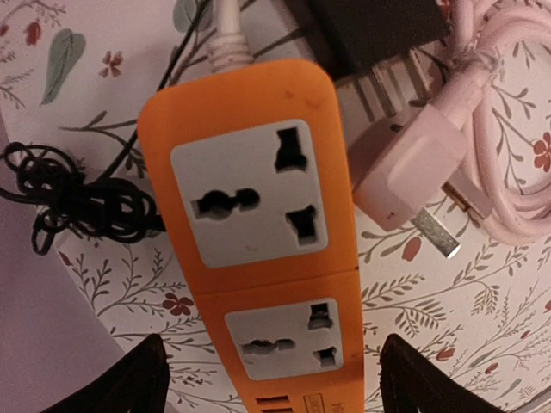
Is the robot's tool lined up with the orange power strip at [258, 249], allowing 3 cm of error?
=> no
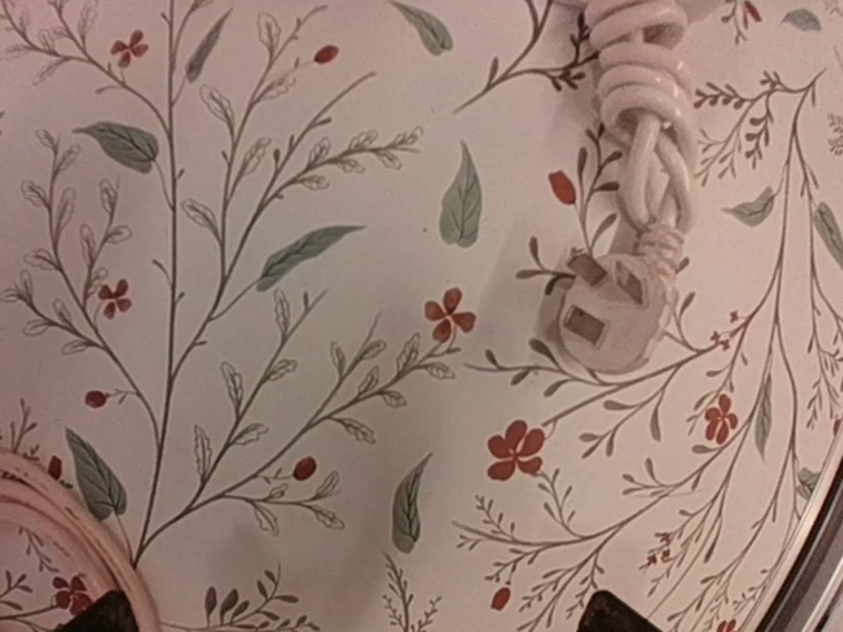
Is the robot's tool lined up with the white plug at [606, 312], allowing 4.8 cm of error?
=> no
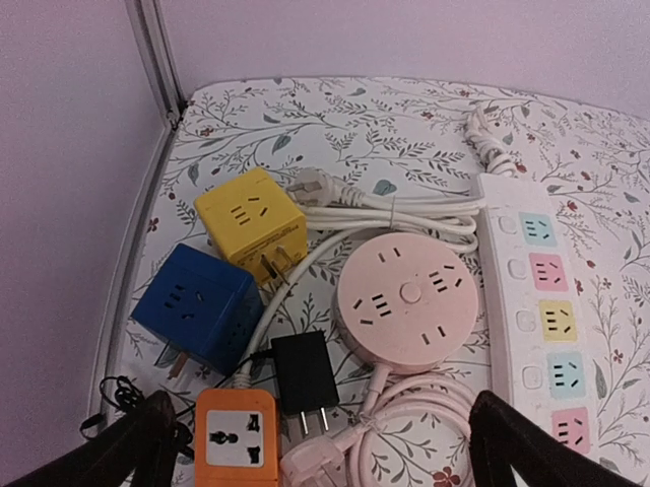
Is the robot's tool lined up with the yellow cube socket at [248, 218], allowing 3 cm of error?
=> no
